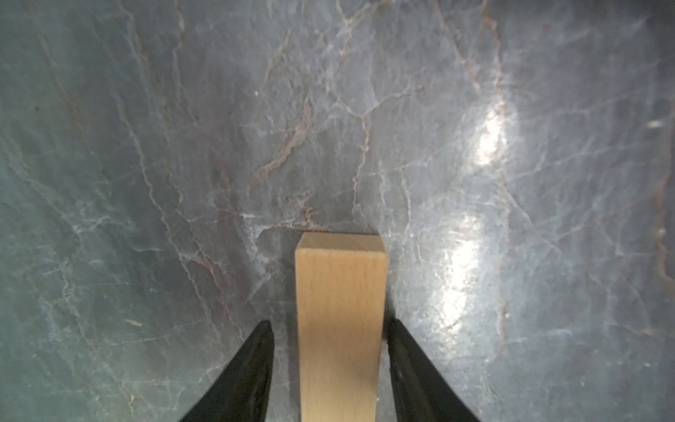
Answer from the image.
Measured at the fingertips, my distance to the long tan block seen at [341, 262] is 4 centimeters.
